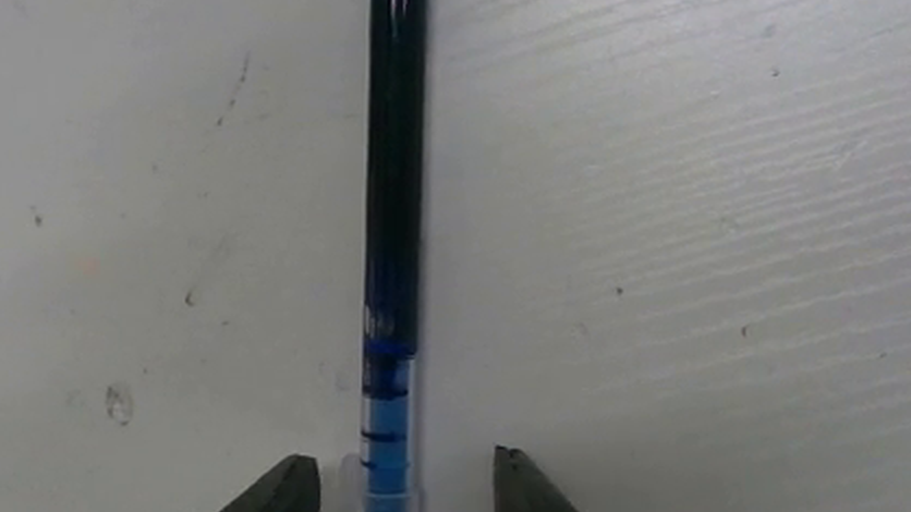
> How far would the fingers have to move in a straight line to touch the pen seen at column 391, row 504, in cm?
0.7 centimeters from the fingertips.
